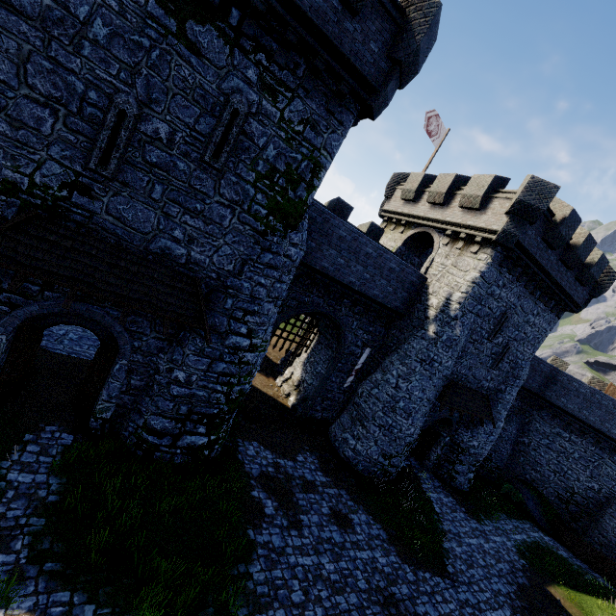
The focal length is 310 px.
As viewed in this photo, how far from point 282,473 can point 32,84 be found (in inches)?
588

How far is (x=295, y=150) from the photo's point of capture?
32.3 feet

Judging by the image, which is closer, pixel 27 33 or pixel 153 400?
pixel 27 33

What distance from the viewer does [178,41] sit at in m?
7.74

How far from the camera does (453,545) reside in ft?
49.2

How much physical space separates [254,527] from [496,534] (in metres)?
15.9

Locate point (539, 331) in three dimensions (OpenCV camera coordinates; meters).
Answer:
(15.10, 1.54, 20.09)

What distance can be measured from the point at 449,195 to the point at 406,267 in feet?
17.7

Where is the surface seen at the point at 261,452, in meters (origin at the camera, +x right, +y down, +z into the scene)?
(-2.14, 6.63, 14.09)

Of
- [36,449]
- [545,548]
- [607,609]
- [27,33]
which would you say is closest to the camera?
[27,33]

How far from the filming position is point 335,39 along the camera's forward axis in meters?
8.66

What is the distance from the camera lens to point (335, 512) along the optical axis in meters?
13.0

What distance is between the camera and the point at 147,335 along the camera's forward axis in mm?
10219

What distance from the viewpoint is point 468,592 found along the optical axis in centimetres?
1267

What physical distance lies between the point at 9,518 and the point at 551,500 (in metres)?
33.0

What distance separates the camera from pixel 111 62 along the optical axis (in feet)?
24.3

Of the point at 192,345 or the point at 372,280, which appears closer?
the point at 192,345

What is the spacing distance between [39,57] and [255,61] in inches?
196

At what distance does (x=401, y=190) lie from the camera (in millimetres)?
22219

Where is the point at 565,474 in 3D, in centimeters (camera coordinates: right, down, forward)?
(2017, 1300, 2412)

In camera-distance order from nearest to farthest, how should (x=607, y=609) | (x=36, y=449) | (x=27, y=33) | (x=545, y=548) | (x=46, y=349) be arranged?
(x=27, y=33)
(x=36, y=449)
(x=46, y=349)
(x=607, y=609)
(x=545, y=548)

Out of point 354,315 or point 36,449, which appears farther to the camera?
point 354,315

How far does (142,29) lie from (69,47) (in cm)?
169
